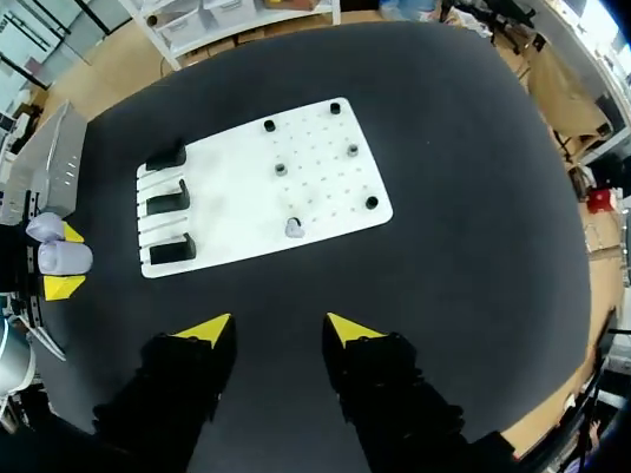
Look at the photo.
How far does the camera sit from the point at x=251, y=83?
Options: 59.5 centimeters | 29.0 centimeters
29.0 centimeters
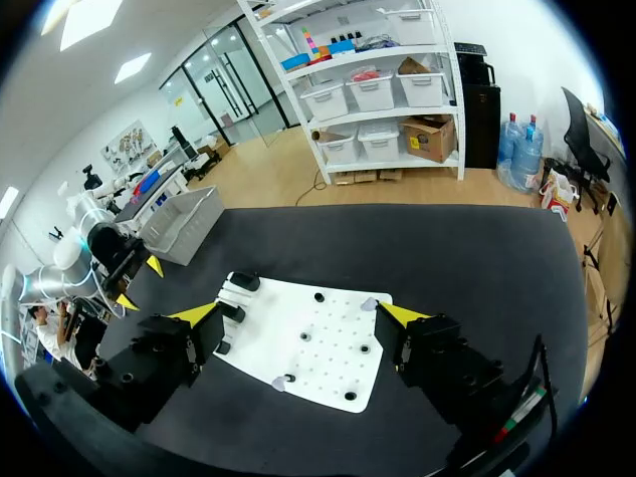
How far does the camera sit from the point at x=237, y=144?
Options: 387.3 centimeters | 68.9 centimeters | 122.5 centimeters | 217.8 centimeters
387.3 centimeters
